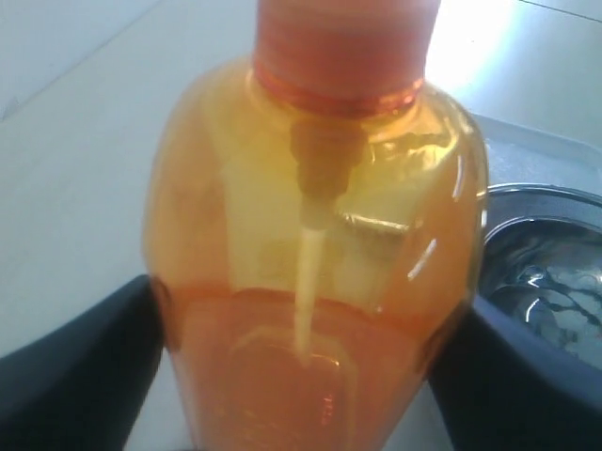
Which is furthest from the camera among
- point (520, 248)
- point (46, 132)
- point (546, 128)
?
point (546, 128)

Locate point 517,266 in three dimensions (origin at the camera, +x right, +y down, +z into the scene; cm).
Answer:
(13.5, 3.8, 28.9)

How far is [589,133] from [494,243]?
1.063 feet

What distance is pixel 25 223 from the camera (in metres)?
0.329

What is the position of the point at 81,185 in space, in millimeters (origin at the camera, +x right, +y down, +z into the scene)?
(-167, -15, 358)

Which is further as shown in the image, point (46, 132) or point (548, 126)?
point (548, 126)

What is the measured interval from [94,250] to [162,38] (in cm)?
29.8

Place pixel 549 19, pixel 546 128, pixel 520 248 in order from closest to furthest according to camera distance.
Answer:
1. pixel 520 248
2. pixel 546 128
3. pixel 549 19

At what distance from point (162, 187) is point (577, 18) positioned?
0.736m

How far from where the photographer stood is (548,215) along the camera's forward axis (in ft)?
0.967

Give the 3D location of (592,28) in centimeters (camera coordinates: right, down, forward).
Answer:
(45.6, -27.4, 72.7)

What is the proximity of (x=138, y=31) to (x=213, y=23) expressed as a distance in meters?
0.088

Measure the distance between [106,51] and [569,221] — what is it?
0.457 meters

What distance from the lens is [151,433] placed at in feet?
0.804

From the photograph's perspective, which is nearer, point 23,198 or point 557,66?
point 23,198

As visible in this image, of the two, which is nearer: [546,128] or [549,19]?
[546,128]

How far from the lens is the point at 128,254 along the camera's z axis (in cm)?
32.0

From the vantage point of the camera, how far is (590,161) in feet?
1.562

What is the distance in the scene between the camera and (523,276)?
0.953 ft

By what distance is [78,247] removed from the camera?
1.049 feet

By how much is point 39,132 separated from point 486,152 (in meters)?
0.415

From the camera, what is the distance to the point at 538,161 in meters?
0.469

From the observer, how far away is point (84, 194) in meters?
0.353
